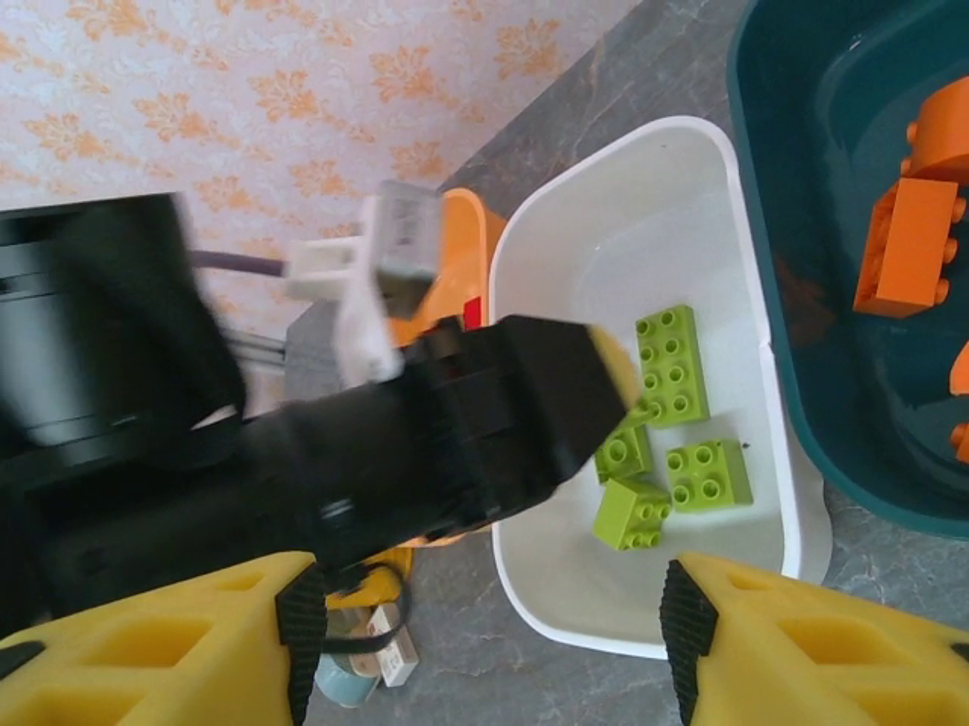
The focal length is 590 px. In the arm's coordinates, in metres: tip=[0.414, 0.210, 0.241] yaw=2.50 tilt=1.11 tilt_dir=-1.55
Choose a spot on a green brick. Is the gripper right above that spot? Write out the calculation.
Green brick: pixel (707, 472)
Spot straight below the gripper: (939, 567)
Gap right in the picture ~ -0.078 m
Gap up in the picture ~ 0.043 m
Picture right, in the arm's axes = (cos(yaw), sin(yaw)) = (cos(2.50), sin(2.50)) = (-0.801, 0.598)
Picture up, in the arm's axes = (-sin(yaw), cos(yaw)) = (-0.598, -0.801)
Move = gap right * picture right + gap up * picture up = -0.078 * (-0.801, 0.598) + 0.043 * (-0.598, -0.801) = (0.037, -0.081) m
Goal = tip + move = (0.414, 0.210) + (0.037, -0.081) = (0.451, 0.129) m
Distance to move = sqrt(0.037**2 + (-0.081)**2) = 0.089 m
Lined up (within 0.02 m)? 0.089 >= 0.02, so no
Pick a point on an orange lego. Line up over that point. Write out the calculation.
Orange lego: pixel (910, 245)
Spot straight below the gripper: (939, 567)
Gap right in the picture ~ 0.025 m, ignoring height (the point only appears left of the landing spot because of the viewpoint)
Gap up in the picture ~ 0.116 m
Picture right, in the arm's axes = (cos(yaw), sin(yaw)) = (cos(2.50), sin(2.50)) = (-0.801, 0.598)
Picture up, in the arm's axes = (-sin(yaw), cos(yaw)) = (-0.598, -0.801)
Move = gap right * picture right + gap up * picture up = 0.025 * (-0.801, 0.598) + 0.116 * (-0.598, -0.801) = (-0.089, -0.078) m
Goal = tip + move = (0.414, 0.210) + (-0.089, -0.078) = (0.325, 0.132) m
Distance to move = sqrt((-0.089)**2 + (-0.078)**2) = 0.118 m
Lined up already (within 0.02 m)? 0.118 >= 0.02, so no
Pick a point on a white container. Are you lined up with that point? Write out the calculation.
White container: pixel (638, 233)
Spot straight below the gripper: (939, 567)
Gap right in the picture ~ -0.112 m
Gap up in the picture ~ 0.193 m
Picture right, in the arm's axes = (cos(yaw), sin(yaw)) = (cos(2.50), sin(2.50)) = (-0.801, 0.598)
Picture up, in the arm's axes = (-sin(yaw), cos(yaw)) = (-0.598, -0.801)
Move = gap right * picture right + gap up * picture up = -0.112 * (-0.801, 0.598) + 0.193 * (-0.598, -0.801) = (-0.026, -0.222) m
Goal = tip + move = (0.414, 0.210) + (-0.026, -0.222) = (0.388, -0.012) m
Distance to move = sqrt((-0.026)**2 + (-0.222)**2) = 0.224 m
Lined up (within 0.02 m)? 0.224 >= 0.02, so no
